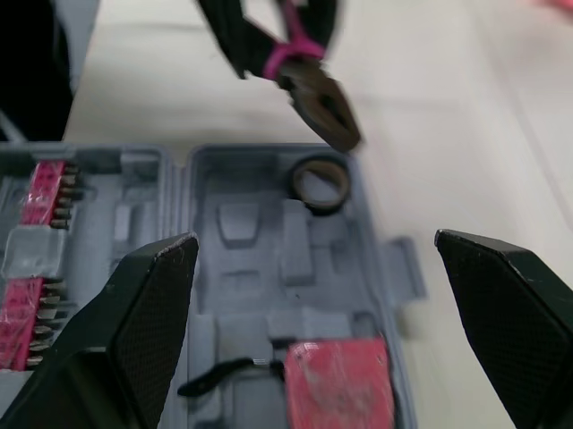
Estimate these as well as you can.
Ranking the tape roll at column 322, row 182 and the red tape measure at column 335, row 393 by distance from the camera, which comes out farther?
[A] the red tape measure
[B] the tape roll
B
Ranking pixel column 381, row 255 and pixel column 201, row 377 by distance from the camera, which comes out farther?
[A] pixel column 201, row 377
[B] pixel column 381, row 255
B
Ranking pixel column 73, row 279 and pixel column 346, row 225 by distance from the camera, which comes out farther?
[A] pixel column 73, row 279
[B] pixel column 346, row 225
B
